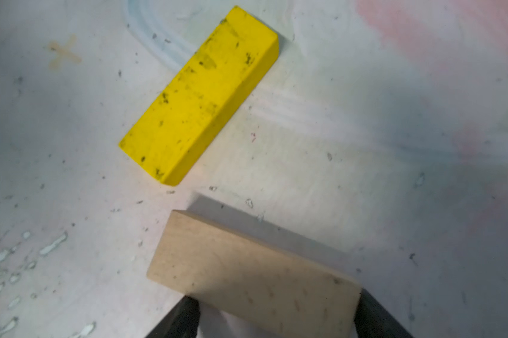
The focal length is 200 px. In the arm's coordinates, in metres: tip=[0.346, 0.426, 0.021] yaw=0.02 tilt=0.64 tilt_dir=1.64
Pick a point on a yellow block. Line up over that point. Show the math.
Yellow block: at (198, 96)
Spot straight below the gripper: (270, 298)
Gap right in the image ≈ -0.036 m
Gap up in the image ≈ 0.092 m
Image right, in the arm's axes = (cos(yaw), sin(yaw)) = (cos(0.02), sin(0.02)) = (1.000, 0.020)
Image up, in the arm's axes = (-sin(yaw), cos(yaw)) = (-0.020, 1.000)
Move = gap right × image right + gap up × image up = -0.036 × (1.000, 0.020) + 0.092 × (-0.020, 1.000) = (-0.038, 0.091) m
Target = tip + move = (0.346, 0.426) + (-0.038, 0.091) = (0.308, 0.517) m
Distance to move = √((-0.038)² + 0.091²) = 0.099 m
Already lined up (within 0.02 m)? 0.099 ≥ 0.02, so no
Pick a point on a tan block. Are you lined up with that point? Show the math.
Tan block: at (254, 277)
Spot straight below the gripper: (270, 298)
Gap right in the image ≈ -0.007 m
Gap up in the image ≈ 0.012 m
Image right, in the arm's axes = (cos(yaw), sin(yaw)) = (cos(0.02), sin(0.02)) = (1.000, 0.020)
Image up, in the arm's axes = (-sin(yaw), cos(yaw)) = (-0.020, 1.000)
Move = gap right × image right + gap up × image up = -0.007 × (1.000, 0.020) + 0.012 × (-0.020, 1.000) = (-0.007, 0.012) m
Target = tip + move = (0.346, 0.426) + (-0.007, 0.012) = (0.339, 0.438) m
Distance to move = √((-0.007)² + 0.012²) = 0.014 m
Lined up (within 0.02 m)? 0.014 < 0.02, so yes
